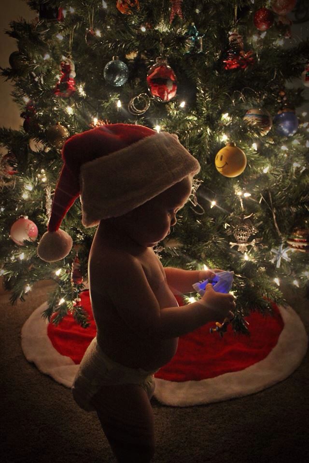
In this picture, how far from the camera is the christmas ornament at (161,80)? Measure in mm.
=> 838 mm
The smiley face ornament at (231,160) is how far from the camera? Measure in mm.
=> 837 mm
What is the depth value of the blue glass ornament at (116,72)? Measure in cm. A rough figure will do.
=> 89 cm
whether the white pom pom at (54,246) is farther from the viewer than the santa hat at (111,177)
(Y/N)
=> Y
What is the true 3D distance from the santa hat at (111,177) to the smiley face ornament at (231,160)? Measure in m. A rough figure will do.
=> 0.39 m
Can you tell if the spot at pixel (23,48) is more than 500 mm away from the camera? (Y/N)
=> Y
